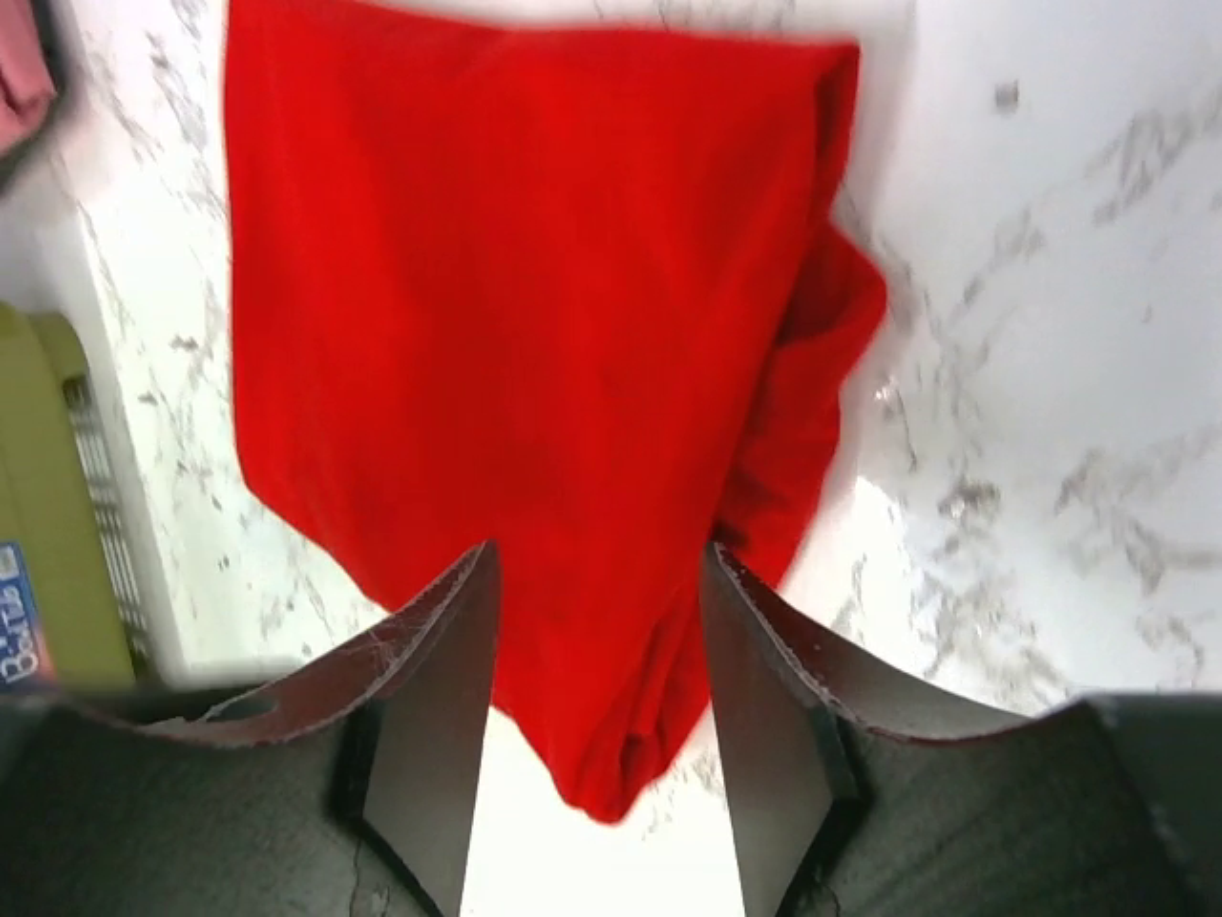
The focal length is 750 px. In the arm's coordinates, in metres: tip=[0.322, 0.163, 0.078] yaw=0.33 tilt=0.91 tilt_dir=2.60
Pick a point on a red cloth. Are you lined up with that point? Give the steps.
Red cloth: pixel (558, 314)
Where the gripper would land if it went straight down: (704, 519)
Error right in the picture ~ -0.048 m
Error up in the picture ~ 0.047 m
Picture right, in the arm's axes = (cos(yaw), sin(yaw)) = (cos(0.33), sin(0.33)) = (0.946, 0.324)
Picture up, in the arm's axes = (-sin(yaw), cos(yaw)) = (-0.324, 0.946)
Move = error right * picture right + error up * picture up = -0.048 * (0.946, 0.324) + 0.047 * (-0.324, 0.946) = (-0.061, 0.029) m
Target = tip + move = (0.322, 0.163) + (-0.061, 0.029) = (0.261, 0.192) m
Length of the move = sqrt((-0.061)**2 + 0.029**2) = 0.068 m
Lined up (within 0.02 m)? 0.068 >= 0.02, so no
